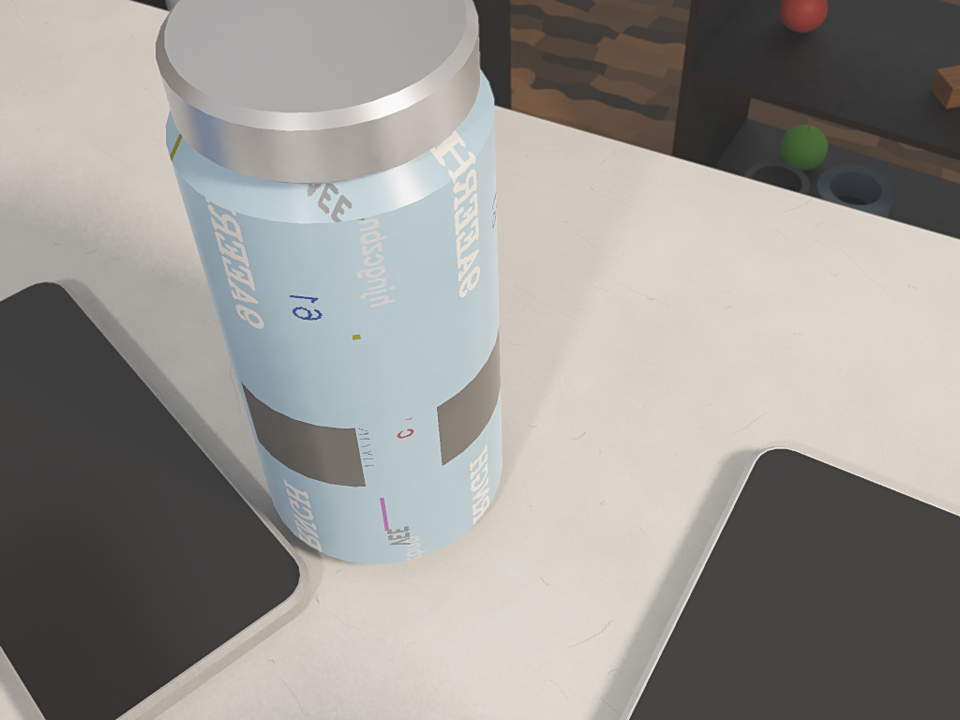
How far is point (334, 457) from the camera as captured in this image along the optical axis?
0.250 meters

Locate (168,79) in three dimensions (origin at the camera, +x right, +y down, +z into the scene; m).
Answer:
(-0.053, -0.048, 0.194)

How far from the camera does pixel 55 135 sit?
40.9 centimetres

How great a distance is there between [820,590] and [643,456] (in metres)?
0.060

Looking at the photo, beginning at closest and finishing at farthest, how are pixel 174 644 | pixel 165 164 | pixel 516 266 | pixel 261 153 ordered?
pixel 261 153, pixel 174 644, pixel 516 266, pixel 165 164

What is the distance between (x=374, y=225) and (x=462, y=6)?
43 mm

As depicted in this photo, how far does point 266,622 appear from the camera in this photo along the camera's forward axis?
0.273 metres

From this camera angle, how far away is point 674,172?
0.386m

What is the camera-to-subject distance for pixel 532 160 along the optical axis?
392mm

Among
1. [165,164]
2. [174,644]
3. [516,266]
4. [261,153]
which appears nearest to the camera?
[261,153]

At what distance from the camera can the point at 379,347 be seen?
0.223 metres

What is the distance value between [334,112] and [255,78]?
0.055ft

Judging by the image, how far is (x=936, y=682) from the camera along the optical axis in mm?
257

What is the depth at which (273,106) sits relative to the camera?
0.610 feet

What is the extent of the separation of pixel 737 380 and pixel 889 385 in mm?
42

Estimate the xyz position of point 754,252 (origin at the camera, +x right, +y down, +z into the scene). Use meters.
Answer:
(0.086, -0.034, 0.360)

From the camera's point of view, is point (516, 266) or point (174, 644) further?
point (516, 266)

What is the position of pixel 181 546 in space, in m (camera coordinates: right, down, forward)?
(-0.075, 0.047, 0.286)

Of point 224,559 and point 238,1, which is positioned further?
point 224,559

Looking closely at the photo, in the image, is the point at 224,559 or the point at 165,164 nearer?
the point at 224,559

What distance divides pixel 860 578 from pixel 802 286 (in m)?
0.107

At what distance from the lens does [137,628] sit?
0.271 meters

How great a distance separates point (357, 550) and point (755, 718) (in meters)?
0.100
